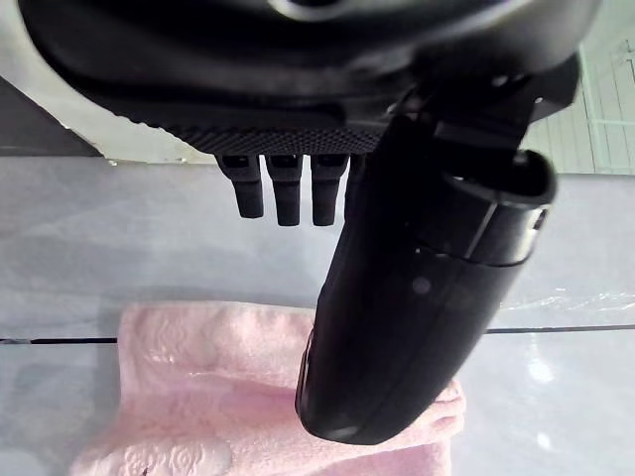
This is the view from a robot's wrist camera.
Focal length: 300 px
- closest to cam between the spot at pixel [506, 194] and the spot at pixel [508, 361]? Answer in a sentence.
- In this photo, of the spot at pixel [506, 194] and the spot at pixel [508, 361], the one closer to the camera is the spot at pixel [506, 194].
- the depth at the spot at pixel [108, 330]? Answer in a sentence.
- The spot at pixel [108, 330] has a depth from the camera of 0.336 m.
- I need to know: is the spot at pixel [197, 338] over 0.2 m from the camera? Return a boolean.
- true
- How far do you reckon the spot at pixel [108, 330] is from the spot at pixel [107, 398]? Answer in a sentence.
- A straight line from the spot at pixel [108, 330] to the spot at pixel [107, 398] would be 0.071 m long.
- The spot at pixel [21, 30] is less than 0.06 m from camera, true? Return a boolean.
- false
